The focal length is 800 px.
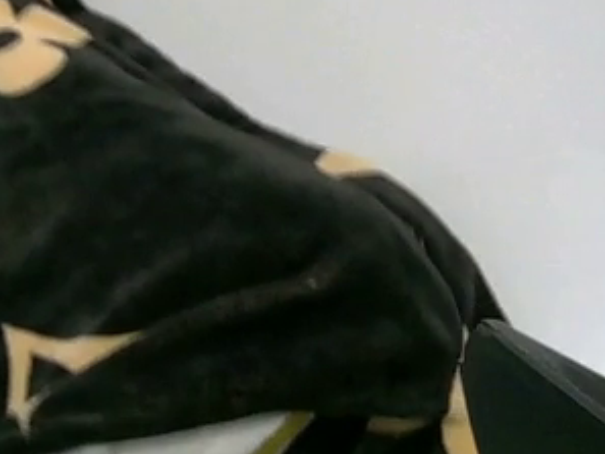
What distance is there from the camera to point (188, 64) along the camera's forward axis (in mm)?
530

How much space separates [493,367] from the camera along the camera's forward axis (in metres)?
0.133

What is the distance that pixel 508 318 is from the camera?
0.432 metres

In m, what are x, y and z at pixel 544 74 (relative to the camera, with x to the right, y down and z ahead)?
(0.144, -0.092, 0.487)

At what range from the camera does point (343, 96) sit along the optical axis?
50.2cm

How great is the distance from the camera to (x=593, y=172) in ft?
1.500

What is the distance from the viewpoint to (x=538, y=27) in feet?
1.646

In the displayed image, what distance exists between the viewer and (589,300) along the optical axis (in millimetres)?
430

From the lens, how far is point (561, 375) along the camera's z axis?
0.373 feet

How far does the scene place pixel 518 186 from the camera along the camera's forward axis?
461 mm

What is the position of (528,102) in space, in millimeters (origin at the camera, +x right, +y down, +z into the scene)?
(133, -74, 481)

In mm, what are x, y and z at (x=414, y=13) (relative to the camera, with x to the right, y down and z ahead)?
(72, -140, 520)

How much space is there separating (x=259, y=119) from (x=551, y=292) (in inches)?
7.99
